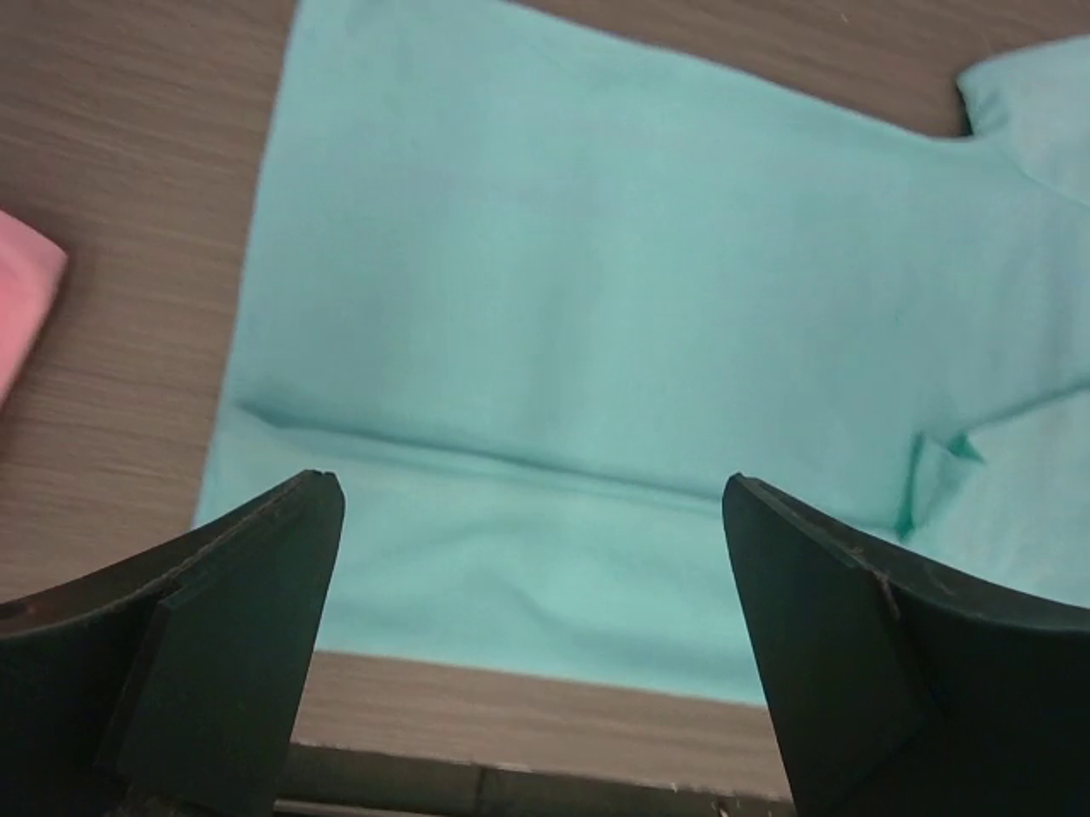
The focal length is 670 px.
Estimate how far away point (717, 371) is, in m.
0.355
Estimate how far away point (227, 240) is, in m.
0.319
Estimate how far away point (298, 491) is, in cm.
13.1
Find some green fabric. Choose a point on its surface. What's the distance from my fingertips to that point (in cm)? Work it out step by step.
Where the fingertips would meet: pixel (531, 494), depth ~ 14.9 cm
Green fabric: pixel (576, 273), depth ~ 34.4 cm
Ahead = object depth - fingertip depth = 34.4 - 14.9 = 19.5 cm
Right of the fingertips ~ 1.9 cm
Down from the fingertips ~ -9.0 cm
Distance = sqrt(ahead**2 + right**2 + down**2) = sqrt(19.5**2 + 1.9**2 + (-9.0)**2) = 21.6 cm
